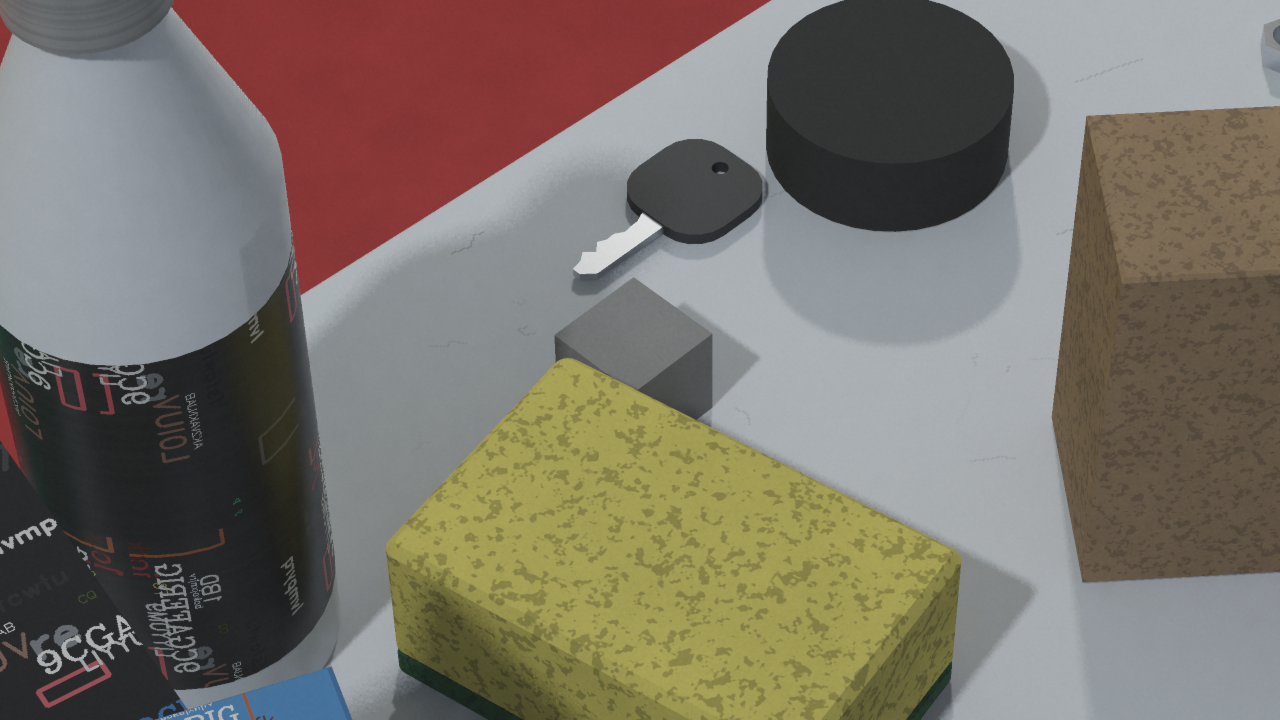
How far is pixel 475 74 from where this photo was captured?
185.2 cm

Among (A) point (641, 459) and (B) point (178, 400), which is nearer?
(B) point (178, 400)

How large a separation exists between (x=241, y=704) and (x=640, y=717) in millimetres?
198

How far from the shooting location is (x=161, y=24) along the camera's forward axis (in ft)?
1.852

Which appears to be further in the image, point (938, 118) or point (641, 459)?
point (938, 118)

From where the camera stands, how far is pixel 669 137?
78.7 centimetres

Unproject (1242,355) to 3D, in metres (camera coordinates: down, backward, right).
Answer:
(-0.001, -0.644, 0.117)

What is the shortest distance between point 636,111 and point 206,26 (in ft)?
3.686

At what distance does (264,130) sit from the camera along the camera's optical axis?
0.596 m

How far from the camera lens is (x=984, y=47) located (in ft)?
2.538

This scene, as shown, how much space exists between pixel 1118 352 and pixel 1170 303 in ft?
0.052

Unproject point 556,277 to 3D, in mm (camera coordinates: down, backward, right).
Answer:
(-19, -757, -19)

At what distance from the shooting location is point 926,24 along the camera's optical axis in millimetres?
779

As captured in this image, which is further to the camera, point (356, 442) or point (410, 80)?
point (410, 80)

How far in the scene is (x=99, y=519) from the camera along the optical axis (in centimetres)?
62.4

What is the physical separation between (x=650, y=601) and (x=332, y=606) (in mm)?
75

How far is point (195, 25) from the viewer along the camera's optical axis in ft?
6.178
